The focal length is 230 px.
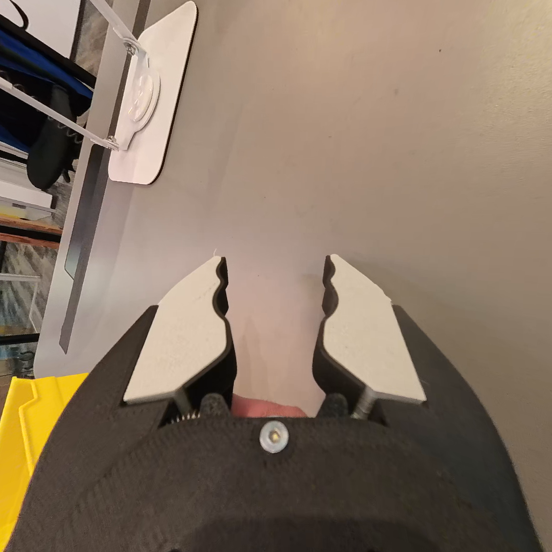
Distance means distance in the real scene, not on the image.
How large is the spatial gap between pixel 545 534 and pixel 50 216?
4.447 meters

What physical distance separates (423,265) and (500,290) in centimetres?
3.3

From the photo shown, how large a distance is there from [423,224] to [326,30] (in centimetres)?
17.1

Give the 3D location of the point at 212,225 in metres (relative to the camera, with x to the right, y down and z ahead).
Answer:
(-0.063, -0.050, 0.230)

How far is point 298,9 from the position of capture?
19.2 centimetres

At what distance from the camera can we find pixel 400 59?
144 mm

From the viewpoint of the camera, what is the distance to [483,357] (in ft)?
0.364

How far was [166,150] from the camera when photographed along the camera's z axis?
0.954ft

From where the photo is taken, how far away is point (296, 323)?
168mm

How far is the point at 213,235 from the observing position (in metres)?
0.228

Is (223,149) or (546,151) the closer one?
(546,151)

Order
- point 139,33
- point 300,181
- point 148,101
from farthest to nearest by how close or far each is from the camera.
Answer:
point 139,33 > point 148,101 > point 300,181

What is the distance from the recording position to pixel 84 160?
18.39 inches

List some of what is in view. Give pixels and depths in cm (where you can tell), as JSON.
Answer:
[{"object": "grey table", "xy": [358, 149], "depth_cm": 15.4}, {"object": "clear bracket", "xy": [155, 98]}]

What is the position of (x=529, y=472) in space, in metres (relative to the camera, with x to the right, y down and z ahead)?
(0.109, 0.084, 0.099)

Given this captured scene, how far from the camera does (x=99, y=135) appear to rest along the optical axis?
0.429 metres

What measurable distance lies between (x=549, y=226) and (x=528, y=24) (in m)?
0.100

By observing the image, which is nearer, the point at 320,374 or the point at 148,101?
the point at 320,374
